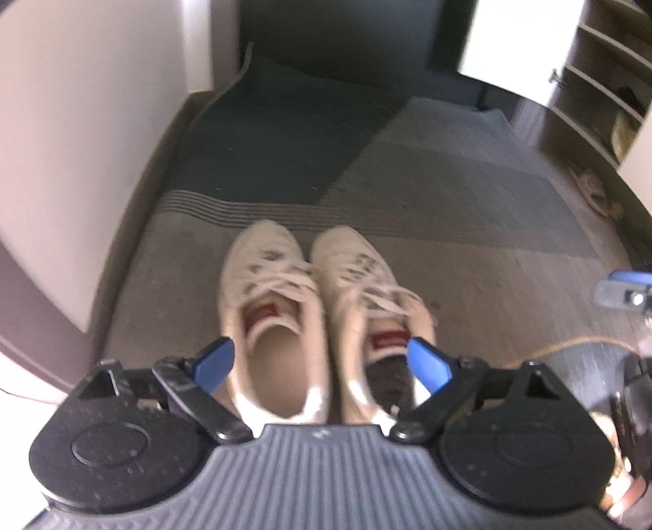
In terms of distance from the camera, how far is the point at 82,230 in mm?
251

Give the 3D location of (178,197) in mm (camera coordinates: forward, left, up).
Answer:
(450, 250, 118)

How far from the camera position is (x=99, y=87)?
24.2 cm

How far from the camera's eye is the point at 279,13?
65.1 centimetres

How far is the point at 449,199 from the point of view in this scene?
1.811 ft

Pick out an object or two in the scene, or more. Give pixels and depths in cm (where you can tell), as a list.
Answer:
- grey striped rug (448,196): 55.8 cm
- dark mat (277,135): 61.4 cm
- white wall (82,143)

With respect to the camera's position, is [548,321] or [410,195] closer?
[548,321]

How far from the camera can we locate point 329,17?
0.676 meters

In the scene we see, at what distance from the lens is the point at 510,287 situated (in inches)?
17.19

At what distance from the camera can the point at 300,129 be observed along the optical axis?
64.2cm

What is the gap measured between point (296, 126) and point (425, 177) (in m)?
0.319

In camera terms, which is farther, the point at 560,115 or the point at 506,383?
the point at 560,115

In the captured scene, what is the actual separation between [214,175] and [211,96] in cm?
31.1

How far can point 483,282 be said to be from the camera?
0.437m

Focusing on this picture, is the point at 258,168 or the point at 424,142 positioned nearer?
the point at 258,168

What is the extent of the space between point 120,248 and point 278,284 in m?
0.246

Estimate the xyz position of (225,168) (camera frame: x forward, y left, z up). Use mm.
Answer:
(521, 193, 188)

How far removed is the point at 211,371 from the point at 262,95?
0.803m
